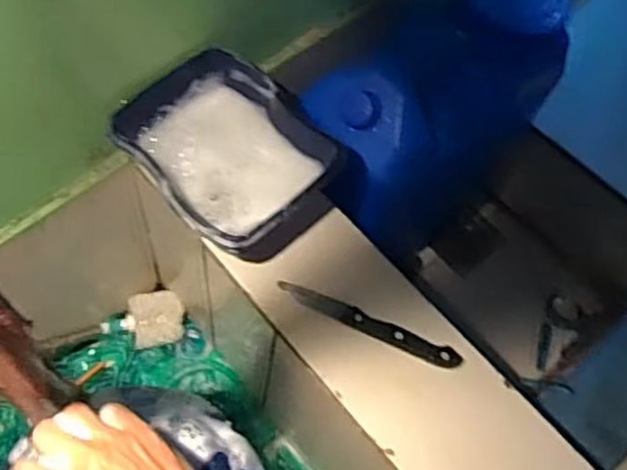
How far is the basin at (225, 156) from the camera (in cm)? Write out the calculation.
Edge pixels: (164, 74), (305, 232)
Actual size across the line of sight ≈ 21.7 cm
Apparent size = √((305 − 164)² + (232 − 74)²) = 212 px
Focal length ≈ 700 px
Distance from the camera = focal length × actual size / apparent size = 700 × 21.7 / 212 = 71.7 cm
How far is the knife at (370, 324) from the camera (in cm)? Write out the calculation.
Edge pixels: (278, 285), (462, 365)
Actual size across the line of sight ≈ 19.1 cm
Apparent size = √((462 − 278)² + (365 − 285)²) = 201 px
Distance from the camera = focal length × actual size / apparent size = 700 × 19.1 / 201 = 66.5 cm
